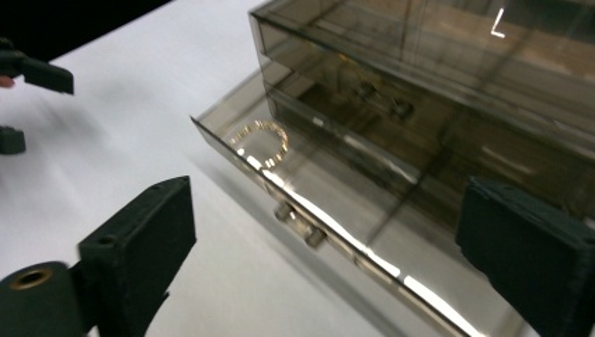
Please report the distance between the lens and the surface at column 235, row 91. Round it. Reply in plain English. The camera is 23 centimetres from the surface at column 235, row 91.
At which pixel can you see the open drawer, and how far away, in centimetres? column 302, row 190, 25 centimetres
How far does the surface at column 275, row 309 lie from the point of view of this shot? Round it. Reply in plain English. Looks like 20 centimetres.
